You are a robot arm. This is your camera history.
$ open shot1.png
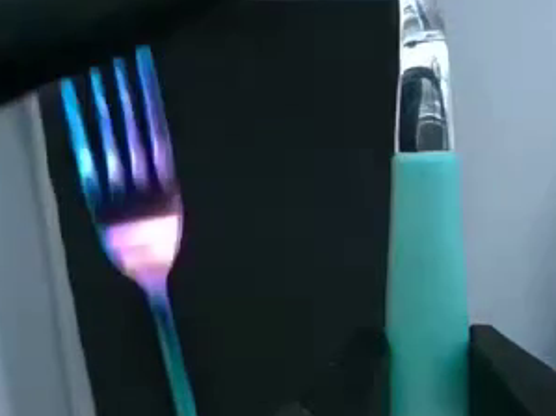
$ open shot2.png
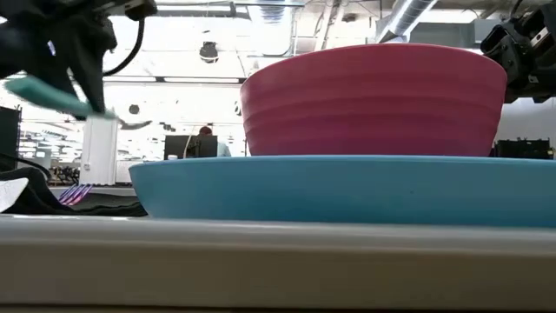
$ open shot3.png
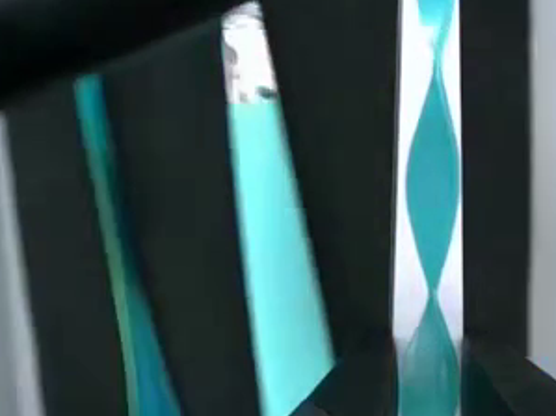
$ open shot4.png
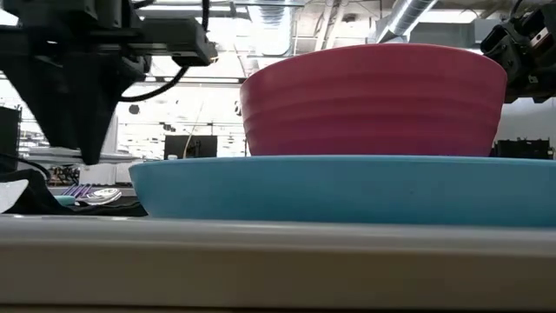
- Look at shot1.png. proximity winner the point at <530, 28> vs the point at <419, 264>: the point at <419, 264>
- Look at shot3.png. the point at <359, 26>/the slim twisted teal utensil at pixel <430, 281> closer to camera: the slim twisted teal utensil at pixel <430, 281>
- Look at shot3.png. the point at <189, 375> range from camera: 152 mm
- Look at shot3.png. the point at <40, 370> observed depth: 154 mm
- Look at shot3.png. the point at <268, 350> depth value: 147 mm
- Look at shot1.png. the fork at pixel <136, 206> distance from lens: 189 mm
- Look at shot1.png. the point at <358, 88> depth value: 202 mm
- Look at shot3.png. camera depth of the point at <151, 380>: 153 mm
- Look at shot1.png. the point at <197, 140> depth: 192 mm
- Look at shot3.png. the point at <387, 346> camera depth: 93 mm
